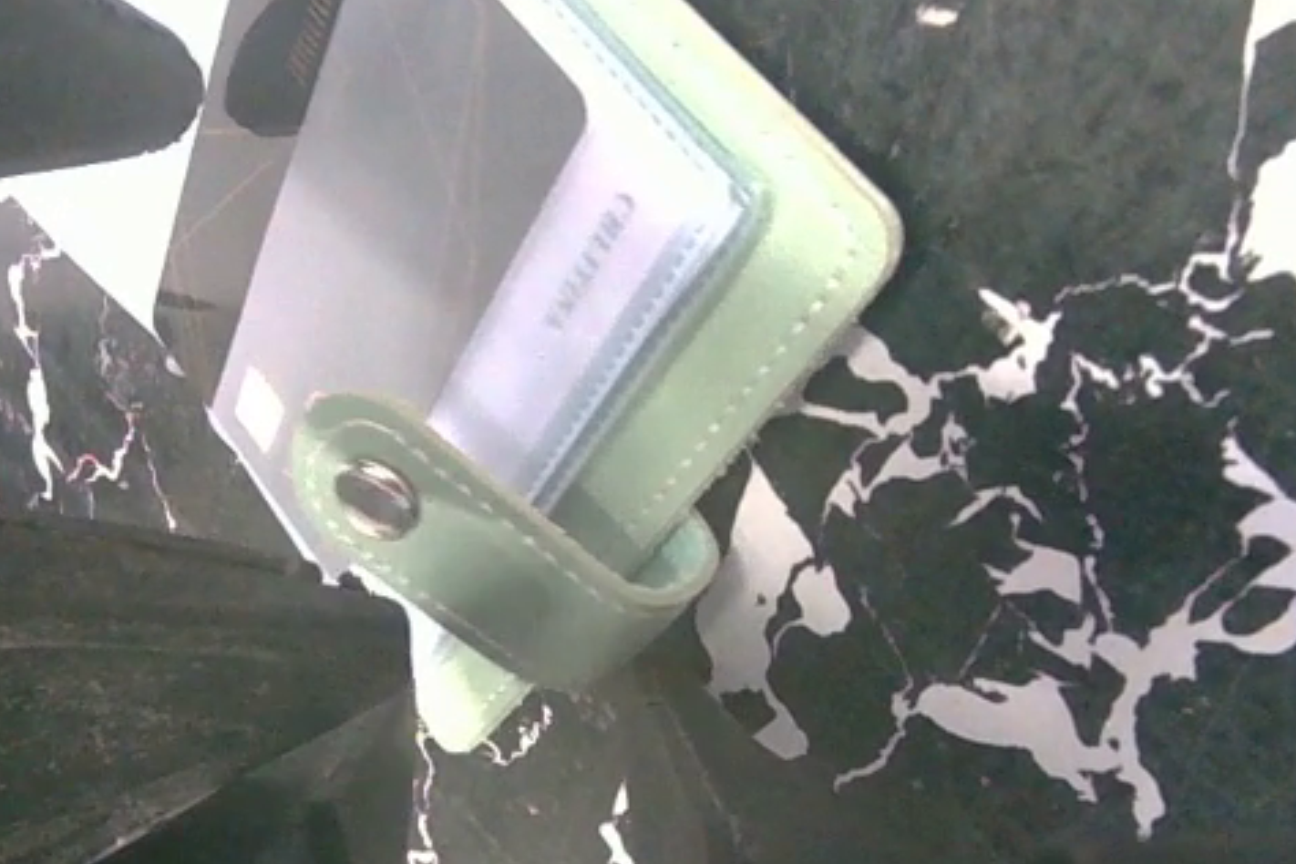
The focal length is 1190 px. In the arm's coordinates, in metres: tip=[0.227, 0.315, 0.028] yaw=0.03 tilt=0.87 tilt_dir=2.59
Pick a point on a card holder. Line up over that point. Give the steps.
Card holder: at (553, 583)
Where the gripper would land: (593, 637)
Offset right in the image ≈ 0.014 m (measured in the arm's xy plane; from this camera angle, the point appears left of the landing spot)
Offset up in the image ≈ 0.023 m
Image right, in the arm's axes = (cos(yaw), sin(yaw)) = (cos(0.03), sin(0.03)) = (1.000, 0.030)
Image up, in the arm's axes = (-sin(yaw), cos(yaw)) = (-0.030, 1.000)
Move = offset right × image right + offset up × image up = 0.014 × (1.000, 0.030) + 0.023 × (-0.030, 1.000) = (0.013, 0.023) m
New position = tip + move = (0.227, 0.315) + (0.013, 0.023) = (0.240, 0.338) m
Length of the move = √(0.013² + 0.023²) = 0.026 m
Lined up before the move (within 0.02 m)? 0.026 ≥ 0.02, so no
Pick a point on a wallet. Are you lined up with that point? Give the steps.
Wallet: at (537, 247)
Where the gripper would land: (593, 637)
Offset right in the image ≈ 0.003 m
Offset up in the image ≈ 0.055 m
Image right, in the arm's axes = (cos(yaw), sin(yaw)) = (cos(0.03), sin(0.03)) = (1.000, 0.030)
Image up, in the arm's axes = (-sin(yaw), cos(yaw)) = (-0.030, 1.000)
Move = offset right × image right + offset up × image up = 0.003 × (1.000, 0.030) + 0.055 × (-0.030, 1.000) = (0.001, 0.055) m
New position = tip + move = (0.227, 0.315) + (0.001, 0.055) = (0.228, 0.370) m
Length of the move = √(0.001² + 0.055²) = 0.055 m
Lined up (within 0.02 m)? 0.055 ≥ 0.02, so no
